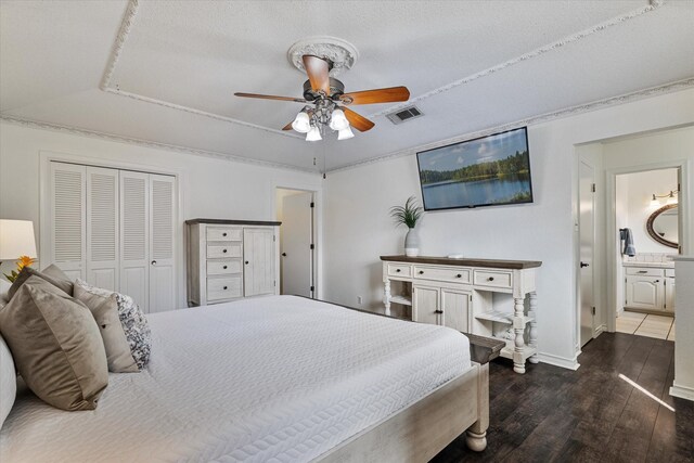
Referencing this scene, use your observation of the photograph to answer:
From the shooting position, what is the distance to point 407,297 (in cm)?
405

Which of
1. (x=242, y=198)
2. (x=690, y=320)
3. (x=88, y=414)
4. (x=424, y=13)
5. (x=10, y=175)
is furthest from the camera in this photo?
(x=242, y=198)

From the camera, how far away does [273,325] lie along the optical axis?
203 cm

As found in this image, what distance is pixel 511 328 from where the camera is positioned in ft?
10.5

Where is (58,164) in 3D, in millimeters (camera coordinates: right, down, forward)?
(-2896, -674, 3352)

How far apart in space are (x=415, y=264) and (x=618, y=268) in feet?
12.5

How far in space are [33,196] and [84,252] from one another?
0.67m

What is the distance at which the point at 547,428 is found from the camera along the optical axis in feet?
6.86

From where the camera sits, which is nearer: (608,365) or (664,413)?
(664,413)

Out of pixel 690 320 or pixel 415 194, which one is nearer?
pixel 690 320

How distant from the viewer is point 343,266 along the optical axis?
5246mm

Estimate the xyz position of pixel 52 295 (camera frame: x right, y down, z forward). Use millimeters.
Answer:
(-959, 208, 1090)

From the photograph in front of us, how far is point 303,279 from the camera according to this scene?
566 centimetres

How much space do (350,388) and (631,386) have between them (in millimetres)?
2749

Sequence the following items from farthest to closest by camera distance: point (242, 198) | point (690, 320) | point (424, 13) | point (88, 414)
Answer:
point (242, 198)
point (690, 320)
point (424, 13)
point (88, 414)

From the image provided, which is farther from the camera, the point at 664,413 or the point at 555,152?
the point at 555,152

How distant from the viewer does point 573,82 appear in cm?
272

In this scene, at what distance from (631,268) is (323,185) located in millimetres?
5133

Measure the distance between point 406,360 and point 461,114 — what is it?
2.76m

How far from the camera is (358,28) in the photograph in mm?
2152

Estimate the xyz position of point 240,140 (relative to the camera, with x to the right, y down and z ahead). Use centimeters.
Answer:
(-134, -115, 421)

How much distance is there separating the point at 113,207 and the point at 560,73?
14.7ft

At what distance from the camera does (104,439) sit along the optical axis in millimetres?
899
